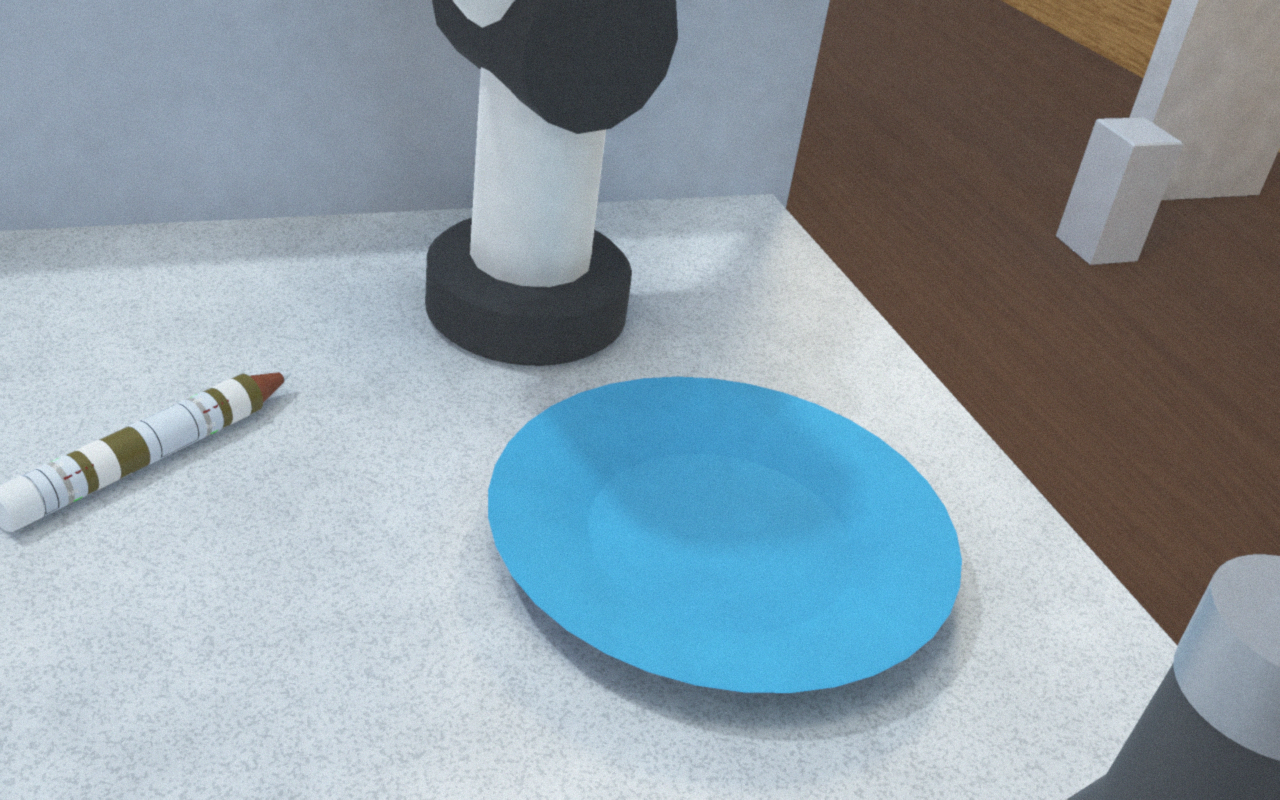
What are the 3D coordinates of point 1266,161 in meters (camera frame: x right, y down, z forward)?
(1.462, -0.557, 3.035)

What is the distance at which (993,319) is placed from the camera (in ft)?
8.013

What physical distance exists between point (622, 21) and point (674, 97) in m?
0.217

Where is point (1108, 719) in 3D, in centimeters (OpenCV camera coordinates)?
(18.1, 12.3, 50.1)

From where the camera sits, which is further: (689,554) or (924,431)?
(924,431)

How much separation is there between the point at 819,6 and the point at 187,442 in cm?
45.1

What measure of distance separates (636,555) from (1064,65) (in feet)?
11.597

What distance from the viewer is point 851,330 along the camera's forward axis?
71.7 cm

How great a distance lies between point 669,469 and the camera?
588 mm

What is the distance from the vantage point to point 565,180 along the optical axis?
0.614 m

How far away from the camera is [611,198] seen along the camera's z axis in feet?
2.647

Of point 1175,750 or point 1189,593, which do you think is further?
point 1189,593

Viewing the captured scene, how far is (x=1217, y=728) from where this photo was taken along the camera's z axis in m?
0.207

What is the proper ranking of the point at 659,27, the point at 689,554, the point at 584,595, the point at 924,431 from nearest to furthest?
the point at 584,595
the point at 689,554
the point at 659,27
the point at 924,431

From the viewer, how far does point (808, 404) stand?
2.036 ft

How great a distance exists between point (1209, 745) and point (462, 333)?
0.478 m

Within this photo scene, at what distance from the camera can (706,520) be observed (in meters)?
0.562
